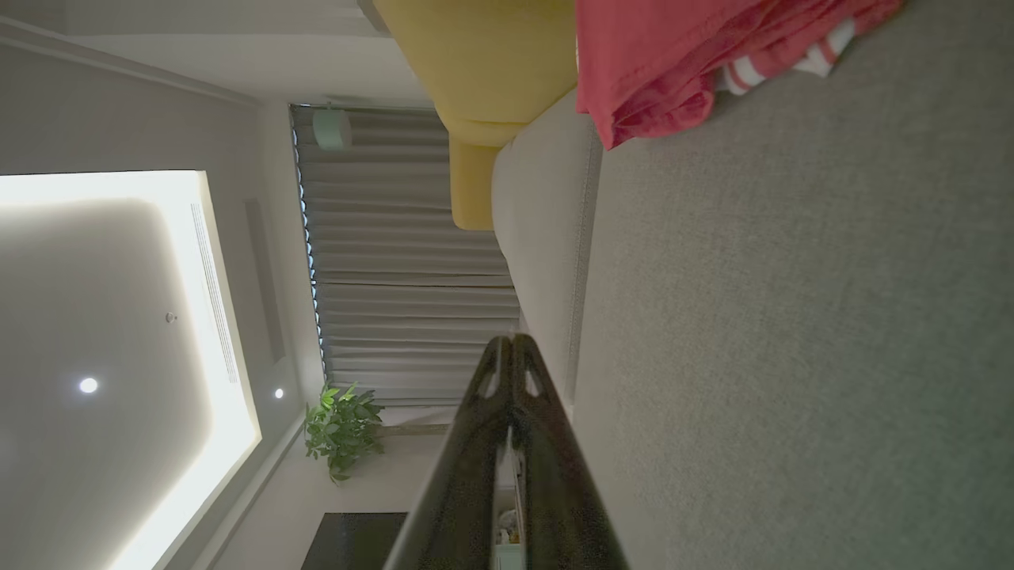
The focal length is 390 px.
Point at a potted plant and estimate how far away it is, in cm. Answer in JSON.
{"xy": [341, 428], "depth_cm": 335.2}
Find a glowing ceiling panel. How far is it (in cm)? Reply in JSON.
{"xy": [102, 317], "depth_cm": 206.1}
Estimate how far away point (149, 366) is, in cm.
239.5
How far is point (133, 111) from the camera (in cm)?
201.0
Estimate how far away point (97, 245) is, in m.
2.009
